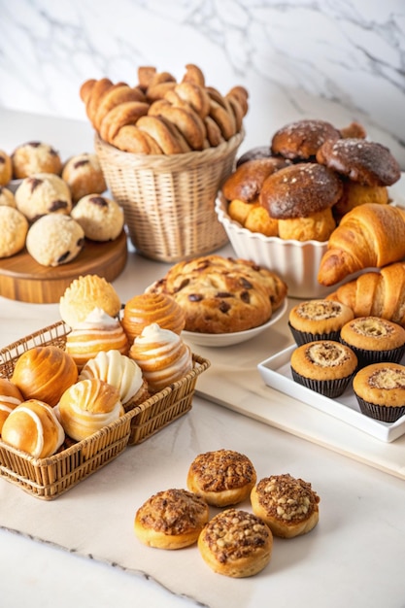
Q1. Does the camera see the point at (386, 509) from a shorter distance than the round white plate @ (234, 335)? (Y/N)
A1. Y

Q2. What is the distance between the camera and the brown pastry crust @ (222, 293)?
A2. Approximately 131.5 cm.

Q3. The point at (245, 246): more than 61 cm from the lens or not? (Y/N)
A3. Y

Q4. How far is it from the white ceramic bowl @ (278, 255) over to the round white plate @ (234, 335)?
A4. approx 13.7 cm

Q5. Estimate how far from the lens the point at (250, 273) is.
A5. The camera is 136.3 cm from the point at (250, 273).

